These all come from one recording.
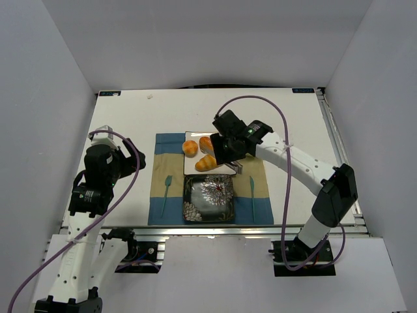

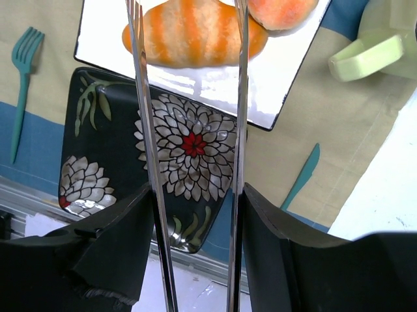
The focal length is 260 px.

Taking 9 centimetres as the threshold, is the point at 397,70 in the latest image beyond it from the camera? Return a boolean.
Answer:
True
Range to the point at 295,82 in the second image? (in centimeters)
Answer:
25.0 centimetres.
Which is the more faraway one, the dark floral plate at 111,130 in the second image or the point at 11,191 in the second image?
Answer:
The point at 11,191 in the second image.
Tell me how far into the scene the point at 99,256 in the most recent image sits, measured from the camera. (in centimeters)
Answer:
7.4 centimetres.
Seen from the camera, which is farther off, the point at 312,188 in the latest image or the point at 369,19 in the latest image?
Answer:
The point at 312,188 in the latest image.
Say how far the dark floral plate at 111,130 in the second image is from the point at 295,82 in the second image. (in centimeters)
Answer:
20.7 centimetres.
